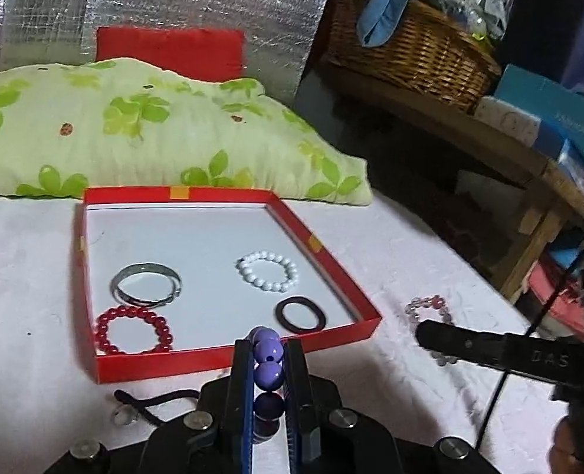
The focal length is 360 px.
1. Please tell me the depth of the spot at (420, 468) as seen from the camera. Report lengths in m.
~0.061 m
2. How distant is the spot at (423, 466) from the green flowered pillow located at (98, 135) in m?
~0.489 m
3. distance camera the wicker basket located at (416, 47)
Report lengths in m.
~0.709 m
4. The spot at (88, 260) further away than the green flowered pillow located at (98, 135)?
nope
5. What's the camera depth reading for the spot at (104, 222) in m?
~0.380 m
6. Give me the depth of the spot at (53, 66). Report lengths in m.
~0.471 m
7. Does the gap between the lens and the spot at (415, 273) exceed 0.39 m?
yep
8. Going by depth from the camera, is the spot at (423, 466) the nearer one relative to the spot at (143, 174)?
yep
